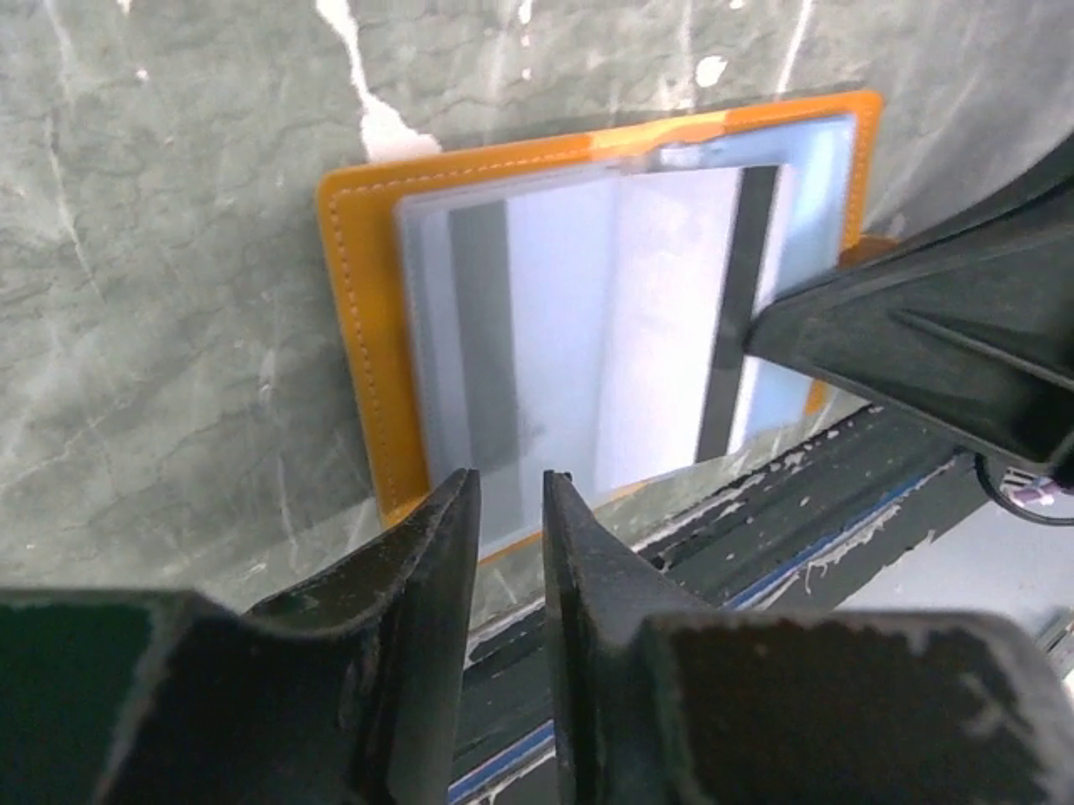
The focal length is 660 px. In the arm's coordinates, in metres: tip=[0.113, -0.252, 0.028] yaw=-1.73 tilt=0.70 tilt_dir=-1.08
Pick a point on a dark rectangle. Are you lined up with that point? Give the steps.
Dark rectangle: at (759, 180)
Where the gripper would land if lowered straight down: (510, 463)
Gap right in the picture: about 0.072 m
Gap up in the picture: about 0.060 m
Picture right, in the arm's axes = (cos(yaw), sin(yaw)) = (cos(-1.73), sin(-1.73)) = (-0.159, -0.987)
Picture up, in the arm's axes = (-sin(yaw), cos(yaw)) = (0.987, -0.159)
Move = gap right * picture right + gap up * picture up = 0.072 * (-0.159, -0.987) + 0.060 * (0.987, -0.159) = (0.048, -0.081) m
New position = tip + move = (0.113, -0.252) + (0.048, -0.081) = (0.161, -0.333) m
Distance to move = sqrt(0.048^2 + (-0.081)^2) = 0.094 m
Lined up (within 0.02 m)? 0.094 >= 0.02, so no
